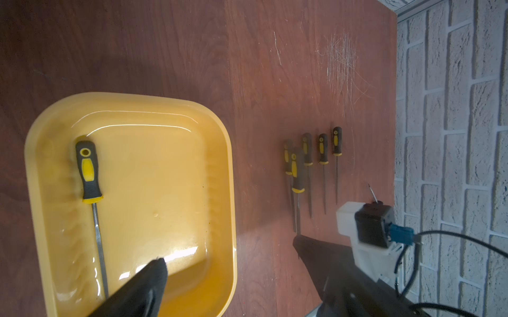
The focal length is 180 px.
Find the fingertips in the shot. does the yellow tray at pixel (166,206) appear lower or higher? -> Higher
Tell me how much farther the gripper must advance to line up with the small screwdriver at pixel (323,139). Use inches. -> 11.6 inches
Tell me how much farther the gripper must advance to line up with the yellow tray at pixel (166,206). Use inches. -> 4.9 inches
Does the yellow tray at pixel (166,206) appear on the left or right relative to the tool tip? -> Left
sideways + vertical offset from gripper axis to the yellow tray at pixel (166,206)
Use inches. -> 4.4 inches to the left and 2.7 inches down
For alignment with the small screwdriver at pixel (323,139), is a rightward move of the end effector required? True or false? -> True
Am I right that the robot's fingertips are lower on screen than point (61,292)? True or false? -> False
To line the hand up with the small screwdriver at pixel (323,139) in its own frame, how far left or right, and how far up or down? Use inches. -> 6.1 inches to the right and 1.7 inches down
